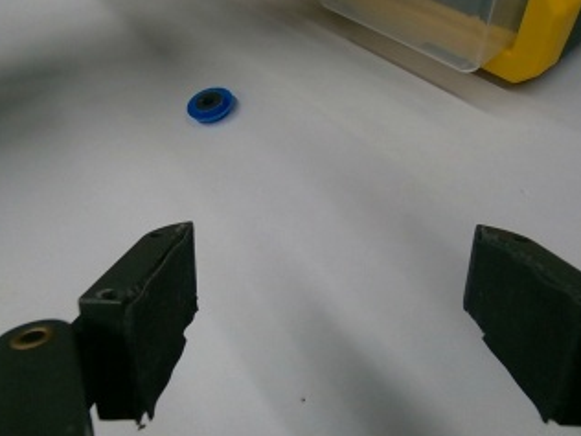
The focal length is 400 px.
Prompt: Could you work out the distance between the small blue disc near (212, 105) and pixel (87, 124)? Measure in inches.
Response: Best guess: 3.6 in.

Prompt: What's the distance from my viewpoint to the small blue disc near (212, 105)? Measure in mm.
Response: I'd estimate 248 mm.

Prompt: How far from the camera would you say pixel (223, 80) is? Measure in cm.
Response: I'd say 26.7 cm.

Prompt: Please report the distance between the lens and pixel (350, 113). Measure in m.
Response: It's about 0.229 m away.

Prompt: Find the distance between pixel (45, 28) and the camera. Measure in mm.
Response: Roughly 359 mm from the viewpoint.

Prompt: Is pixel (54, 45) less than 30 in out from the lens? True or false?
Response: True.

